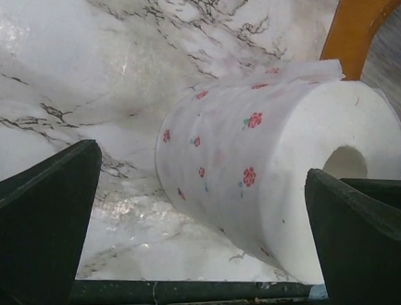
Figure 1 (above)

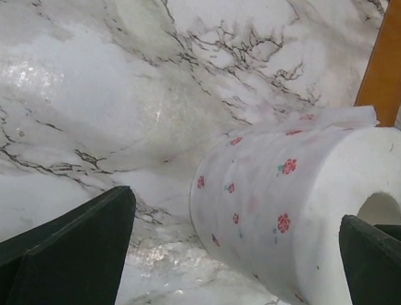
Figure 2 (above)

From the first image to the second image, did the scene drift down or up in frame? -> Down
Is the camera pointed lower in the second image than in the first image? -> No
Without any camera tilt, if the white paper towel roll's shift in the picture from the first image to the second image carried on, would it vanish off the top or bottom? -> Bottom
